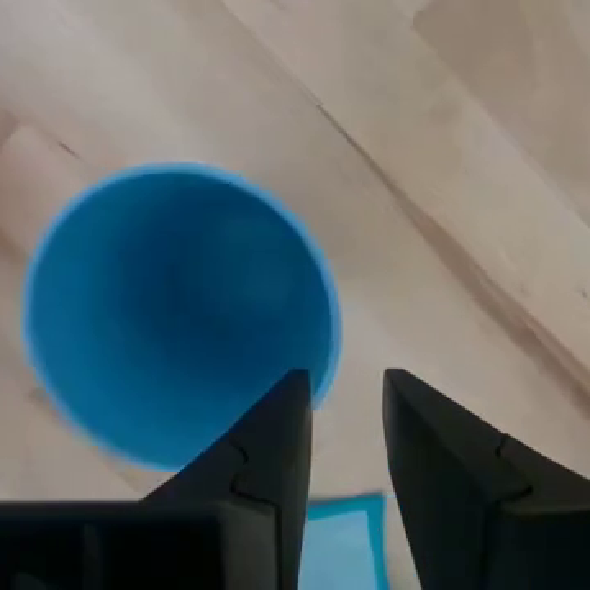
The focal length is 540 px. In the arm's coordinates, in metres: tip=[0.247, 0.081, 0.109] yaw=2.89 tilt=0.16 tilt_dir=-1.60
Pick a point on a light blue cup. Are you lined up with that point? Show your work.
Light blue cup: at (182, 295)
Spot straight below the gripper: (343, 282)
Error right in the image ~ -0.066 m
Error up in the image ~ -0.004 m
Image right, in the arm's axes = (cos(yaw), sin(yaw)) = (cos(2.89), sin(2.89)) = (-0.969, 0.249)
Image up, in the arm's axes = (-sin(yaw), cos(yaw)) = (-0.249, -0.969)
Move = error right * image right + error up * image up = -0.066 * (-0.969, 0.249) + (-0.004) * (-0.249, -0.969) = (0.065, -0.013) m
Target = tip + move = (0.247, 0.081) + (0.065, -0.013) = (0.312, 0.068) m
Length of the move = sqrt(0.065**2 + (-0.013)**2) = 0.066 m
Lined up (within 0.02 m)? 0.066 >= 0.02, so no
